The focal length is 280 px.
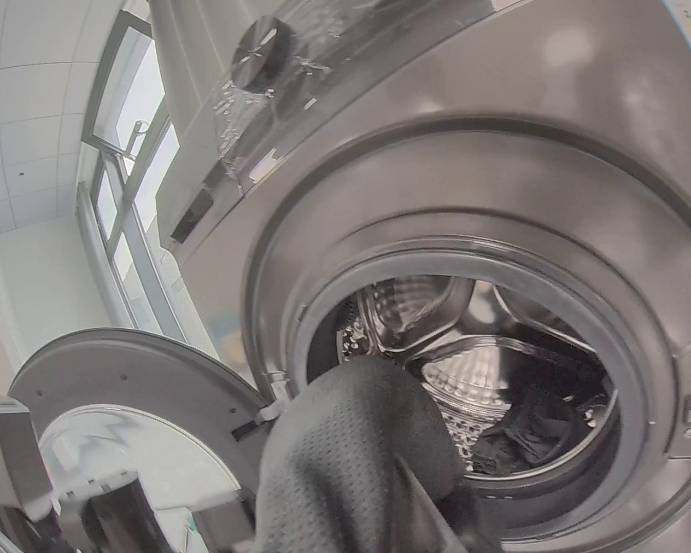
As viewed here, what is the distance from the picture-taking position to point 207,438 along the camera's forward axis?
0.269 metres

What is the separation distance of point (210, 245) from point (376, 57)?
23.9 cm

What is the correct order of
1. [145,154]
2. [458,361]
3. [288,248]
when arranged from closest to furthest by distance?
[288,248] < [458,361] < [145,154]

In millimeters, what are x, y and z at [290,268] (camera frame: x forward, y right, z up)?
(248, -48, 8)

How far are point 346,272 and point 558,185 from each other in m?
0.145

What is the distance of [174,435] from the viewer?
0.259 m

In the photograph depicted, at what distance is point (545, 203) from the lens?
0.406ft

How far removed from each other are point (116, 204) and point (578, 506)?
3.217 m

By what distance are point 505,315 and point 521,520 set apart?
0.298 metres

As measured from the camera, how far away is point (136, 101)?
1.704 m

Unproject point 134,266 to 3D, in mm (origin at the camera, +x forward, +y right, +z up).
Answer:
(2290, -1949, 125)

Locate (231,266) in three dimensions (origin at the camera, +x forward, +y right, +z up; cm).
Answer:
(27.9, -11.6, 1.2)

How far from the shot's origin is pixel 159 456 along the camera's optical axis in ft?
0.820

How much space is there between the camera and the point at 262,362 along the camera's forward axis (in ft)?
1.050

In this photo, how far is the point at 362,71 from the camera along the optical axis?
0.479 feet

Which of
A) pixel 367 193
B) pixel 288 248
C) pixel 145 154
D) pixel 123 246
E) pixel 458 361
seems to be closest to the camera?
pixel 367 193

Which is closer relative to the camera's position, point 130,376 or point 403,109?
point 403,109

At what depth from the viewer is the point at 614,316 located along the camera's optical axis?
0.111 meters

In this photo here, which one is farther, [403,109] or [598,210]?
[403,109]

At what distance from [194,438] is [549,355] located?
51.7cm

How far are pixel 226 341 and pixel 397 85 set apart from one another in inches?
12.78

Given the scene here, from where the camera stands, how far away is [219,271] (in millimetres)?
296

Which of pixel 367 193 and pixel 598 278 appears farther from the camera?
pixel 367 193
